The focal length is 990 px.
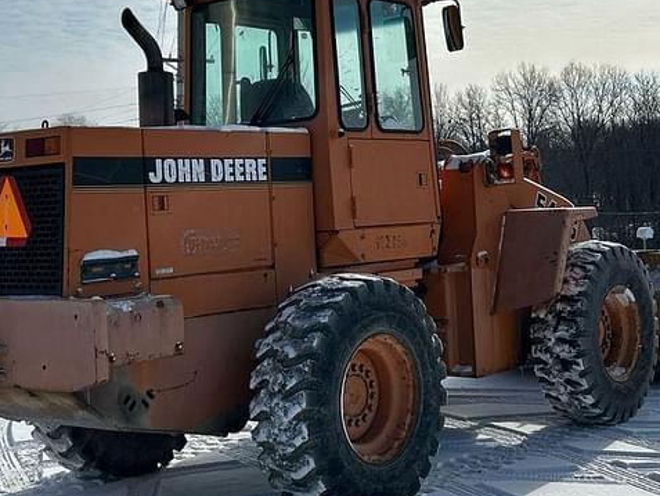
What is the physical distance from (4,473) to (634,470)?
13.1 feet

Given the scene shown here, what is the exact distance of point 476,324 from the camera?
695cm

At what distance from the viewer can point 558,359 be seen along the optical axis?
23.0 feet

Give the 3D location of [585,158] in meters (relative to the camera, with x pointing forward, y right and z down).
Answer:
(54.32, 14.03, -4.89)

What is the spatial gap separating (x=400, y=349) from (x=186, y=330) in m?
1.20

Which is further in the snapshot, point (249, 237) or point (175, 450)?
point (175, 450)

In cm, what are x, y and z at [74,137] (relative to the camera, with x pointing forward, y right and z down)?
(481, -124, -53)

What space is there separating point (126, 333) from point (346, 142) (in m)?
1.99

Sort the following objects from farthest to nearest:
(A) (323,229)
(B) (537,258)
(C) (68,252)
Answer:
(B) (537,258), (A) (323,229), (C) (68,252)

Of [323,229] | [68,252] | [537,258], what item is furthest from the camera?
[537,258]

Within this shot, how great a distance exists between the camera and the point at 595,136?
54.5 metres

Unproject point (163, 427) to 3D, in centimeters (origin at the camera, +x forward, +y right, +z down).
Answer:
(506, -85, 92)

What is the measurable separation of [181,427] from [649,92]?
53648mm

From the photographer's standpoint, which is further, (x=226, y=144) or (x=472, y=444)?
(x=472, y=444)

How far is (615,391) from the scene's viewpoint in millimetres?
7161

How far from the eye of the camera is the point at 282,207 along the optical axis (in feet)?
18.9

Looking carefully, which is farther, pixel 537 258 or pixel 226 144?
pixel 537 258

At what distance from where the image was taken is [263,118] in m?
6.11

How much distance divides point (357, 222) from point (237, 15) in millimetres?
1547

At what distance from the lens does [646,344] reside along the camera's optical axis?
766 centimetres

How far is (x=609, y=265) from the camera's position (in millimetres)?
7392

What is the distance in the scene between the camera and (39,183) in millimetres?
4918

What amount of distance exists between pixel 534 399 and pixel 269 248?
349 cm
